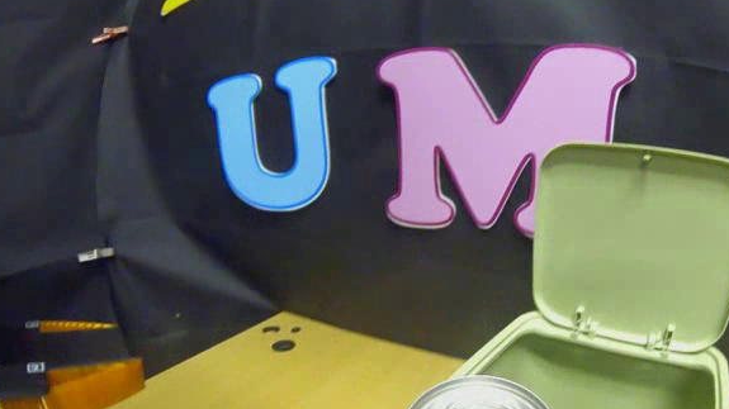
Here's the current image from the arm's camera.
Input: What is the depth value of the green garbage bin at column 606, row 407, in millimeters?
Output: The range from the camera to the green garbage bin at column 606, row 407 is 324 millimeters.
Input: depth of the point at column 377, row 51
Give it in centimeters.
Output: From where the picture was taken, the point at column 377, row 51 is about 57.5 centimeters away.
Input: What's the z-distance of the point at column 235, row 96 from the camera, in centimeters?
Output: The estimated depth of the point at column 235, row 96 from the camera is 71.3 centimeters.
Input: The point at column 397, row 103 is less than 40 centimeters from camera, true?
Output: no
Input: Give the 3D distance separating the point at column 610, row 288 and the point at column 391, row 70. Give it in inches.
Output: The point at column 610, row 288 and the point at column 391, row 70 sit about 17.5 inches from each other.
